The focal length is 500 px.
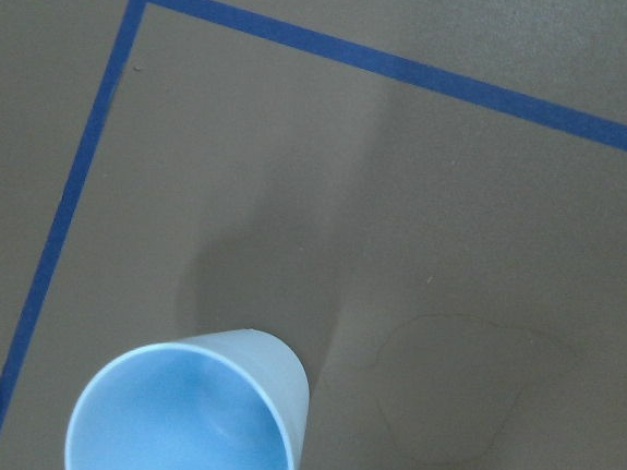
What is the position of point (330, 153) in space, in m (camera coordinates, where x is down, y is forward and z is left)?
(-0.038, 0.234, -0.008)

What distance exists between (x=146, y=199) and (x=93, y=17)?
9.8 centimetres

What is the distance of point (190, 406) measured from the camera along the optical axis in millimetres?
232

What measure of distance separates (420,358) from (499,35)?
0.484 ft

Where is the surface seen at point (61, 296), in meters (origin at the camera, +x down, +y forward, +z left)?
(0.032, 0.259, 0.130)

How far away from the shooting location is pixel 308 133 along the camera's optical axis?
0.775ft

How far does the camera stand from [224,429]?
238 mm

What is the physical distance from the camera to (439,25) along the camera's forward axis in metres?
0.226

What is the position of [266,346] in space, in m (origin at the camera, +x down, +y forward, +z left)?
(0.046, 0.208, 0.019)

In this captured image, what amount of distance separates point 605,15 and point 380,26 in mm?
95

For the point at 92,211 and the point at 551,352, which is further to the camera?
the point at 92,211

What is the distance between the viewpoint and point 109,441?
0.180 m

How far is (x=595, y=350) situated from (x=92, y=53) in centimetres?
27.6

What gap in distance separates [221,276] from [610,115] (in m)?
0.187

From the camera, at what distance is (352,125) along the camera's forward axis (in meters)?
0.233

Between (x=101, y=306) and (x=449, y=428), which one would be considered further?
(x=101, y=306)

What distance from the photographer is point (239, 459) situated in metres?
0.226

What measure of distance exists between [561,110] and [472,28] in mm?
53

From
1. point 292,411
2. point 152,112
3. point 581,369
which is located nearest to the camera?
point 292,411

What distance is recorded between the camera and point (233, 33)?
24.2 centimetres

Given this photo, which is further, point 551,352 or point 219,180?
point 219,180

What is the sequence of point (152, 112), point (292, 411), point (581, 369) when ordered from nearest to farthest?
1. point (292, 411)
2. point (581, 369)
3. point (152, 112)

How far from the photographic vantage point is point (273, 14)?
23.9 cm
